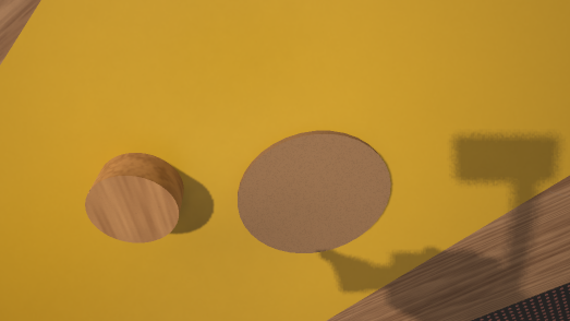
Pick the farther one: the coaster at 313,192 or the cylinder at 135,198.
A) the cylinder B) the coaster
B
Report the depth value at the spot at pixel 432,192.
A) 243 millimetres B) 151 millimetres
A
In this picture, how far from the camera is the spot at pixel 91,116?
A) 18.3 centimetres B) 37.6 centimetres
A
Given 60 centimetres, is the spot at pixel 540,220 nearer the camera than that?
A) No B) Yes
B
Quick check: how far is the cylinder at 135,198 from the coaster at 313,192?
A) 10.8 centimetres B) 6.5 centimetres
A
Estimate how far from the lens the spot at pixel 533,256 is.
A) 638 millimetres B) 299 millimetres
B
